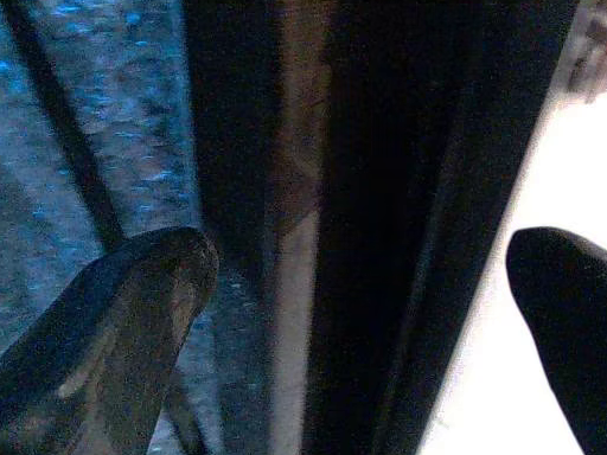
<question>Depth reading at the spot at pixel (462, 284)?
a. 121mm b. 248mm</question>
<answer>a</answer>
<question>Depth reading at the spot at pixel (555, 68)?
a. 144mm b. 84mm</question>
<answer>b</answer>
<question>Depth reading at the spot at pixel (197, 217)?
a. 110mm b. 236mm</question>
<answer>a</answer>
